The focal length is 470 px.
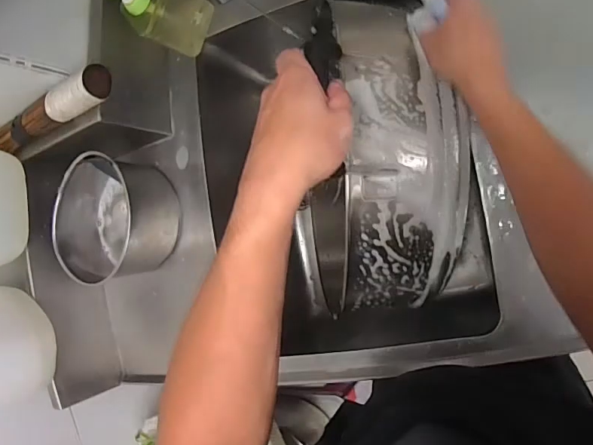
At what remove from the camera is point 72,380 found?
2.143 ft

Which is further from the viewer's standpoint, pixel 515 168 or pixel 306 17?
pixel 306 17

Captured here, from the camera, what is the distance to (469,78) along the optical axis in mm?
347

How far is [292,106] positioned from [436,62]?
16.0 cm

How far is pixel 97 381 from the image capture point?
2.271 ft

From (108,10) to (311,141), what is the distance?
1.463ft

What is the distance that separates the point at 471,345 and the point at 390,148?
24.9 cm

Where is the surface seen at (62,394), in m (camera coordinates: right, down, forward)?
(-0.379, 0.259, 0.627)

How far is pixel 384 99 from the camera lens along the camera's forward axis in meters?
0.41

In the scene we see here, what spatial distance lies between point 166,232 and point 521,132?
0.49 metres

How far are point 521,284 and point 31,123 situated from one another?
650 mm

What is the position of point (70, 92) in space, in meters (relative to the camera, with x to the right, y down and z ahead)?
(-0.275, -0.150, 0.492)

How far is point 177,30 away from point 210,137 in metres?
0.16

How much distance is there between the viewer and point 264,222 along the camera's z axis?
293 millimetres

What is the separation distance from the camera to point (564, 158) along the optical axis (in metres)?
0.29

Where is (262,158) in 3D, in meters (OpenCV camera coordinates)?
(-0.023, -0.042, 0.305)

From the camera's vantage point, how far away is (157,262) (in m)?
0.64

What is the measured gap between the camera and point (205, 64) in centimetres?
65.7

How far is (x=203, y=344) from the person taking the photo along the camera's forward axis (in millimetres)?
297
